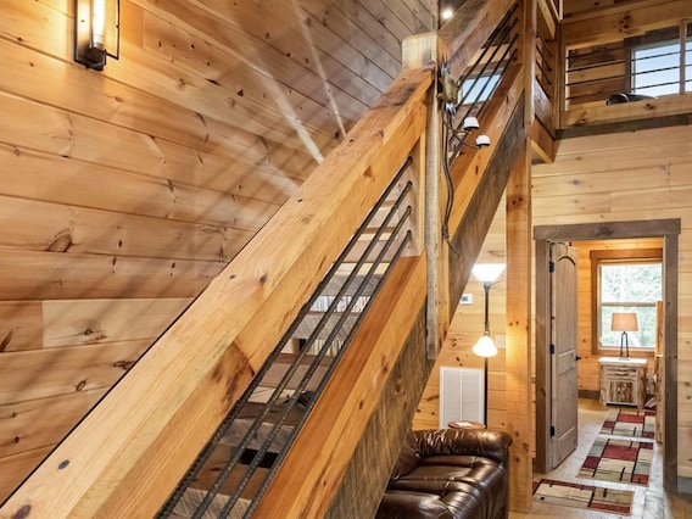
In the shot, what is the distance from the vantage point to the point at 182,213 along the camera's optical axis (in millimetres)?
2243

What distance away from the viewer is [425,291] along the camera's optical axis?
5.85 feet

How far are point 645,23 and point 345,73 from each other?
2784mm

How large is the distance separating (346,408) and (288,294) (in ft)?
1.46

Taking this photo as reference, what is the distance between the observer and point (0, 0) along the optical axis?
5.28 ft

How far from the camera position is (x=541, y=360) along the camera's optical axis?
197 inches

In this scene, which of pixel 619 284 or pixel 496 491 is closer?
pixel 496 491

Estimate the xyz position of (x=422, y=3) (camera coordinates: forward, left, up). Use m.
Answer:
(4.57, -0.60, 2.02)

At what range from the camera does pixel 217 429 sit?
877mm

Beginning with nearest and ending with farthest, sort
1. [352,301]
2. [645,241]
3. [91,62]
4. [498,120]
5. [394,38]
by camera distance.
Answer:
1. [352,301]
2. [91,62]
3. [498,120]
4. [394,38]
5. [645,241]

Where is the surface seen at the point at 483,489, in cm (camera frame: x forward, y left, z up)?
(320, -76, -127)

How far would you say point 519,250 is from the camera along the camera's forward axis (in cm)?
386

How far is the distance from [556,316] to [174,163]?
158 inches

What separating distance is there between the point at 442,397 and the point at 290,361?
128 inches

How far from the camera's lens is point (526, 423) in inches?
150

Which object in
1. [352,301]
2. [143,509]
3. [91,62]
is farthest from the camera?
[91,62]

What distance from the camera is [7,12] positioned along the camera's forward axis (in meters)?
1.62

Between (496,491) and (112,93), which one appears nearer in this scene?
(112,93)

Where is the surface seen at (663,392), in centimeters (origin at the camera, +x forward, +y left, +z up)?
(454, -248, -104)

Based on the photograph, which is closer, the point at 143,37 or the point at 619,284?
the point at 143,37

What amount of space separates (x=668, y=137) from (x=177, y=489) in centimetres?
479

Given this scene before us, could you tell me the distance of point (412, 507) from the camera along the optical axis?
2.24 meters

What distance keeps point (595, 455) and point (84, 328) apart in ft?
17.4
